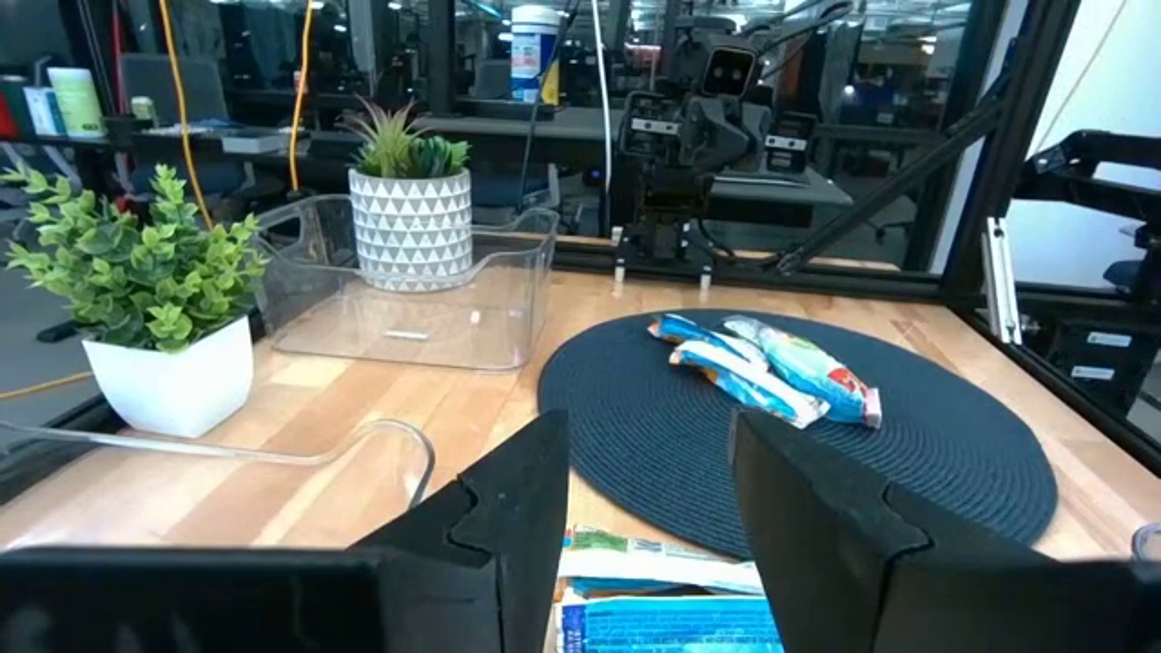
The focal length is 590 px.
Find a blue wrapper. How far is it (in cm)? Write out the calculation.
Position in the image: (748, 383)
Edges: (678, 346), (816, 420)
Span in the image = √((816 - 678)² + (420 - 346)²) = 157 px
True span ≈ 12.6 cm
Distance from the camera = focal length · true span / span in the image = 590 · 12.6 / 157 = 47.4 cm
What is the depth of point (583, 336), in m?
0.579
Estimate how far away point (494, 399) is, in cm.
46.4
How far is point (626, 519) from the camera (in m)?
0.347
